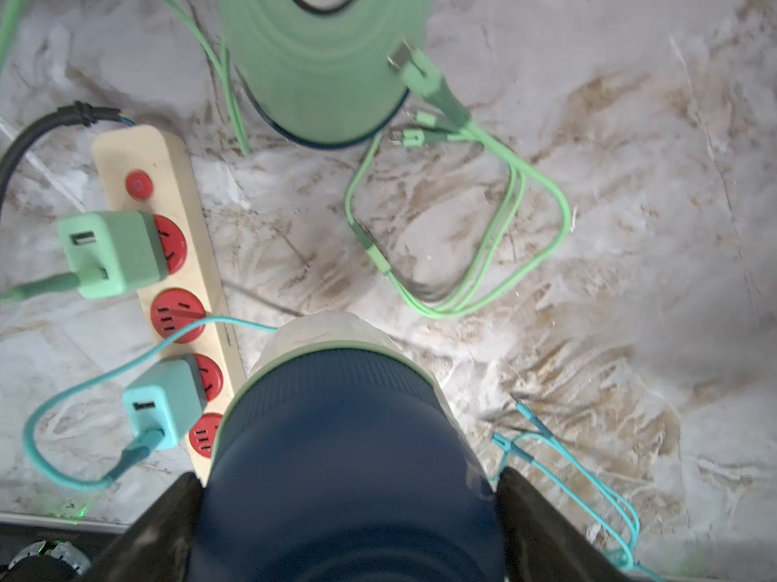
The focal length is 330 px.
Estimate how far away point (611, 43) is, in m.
0.218
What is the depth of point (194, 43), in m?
0.211
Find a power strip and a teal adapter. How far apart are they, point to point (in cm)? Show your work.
Power strip: at (143, 158), depth ~ 20.0 cm
Teal adapter: at (165, 398), depth ~ 19.1 cm
Offset in the image plane ~ 13.7 cm
Depth offset = 20.0 - 19.1 = 0.9 cm
Distance = sqrt(offset in the image plane**2 + depth offset**2) = sqrt(13.7**2 + 0.9**2) = 13.7 cm
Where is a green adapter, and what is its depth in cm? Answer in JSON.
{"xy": [110, 241], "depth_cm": 16.8}
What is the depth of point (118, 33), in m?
0.208
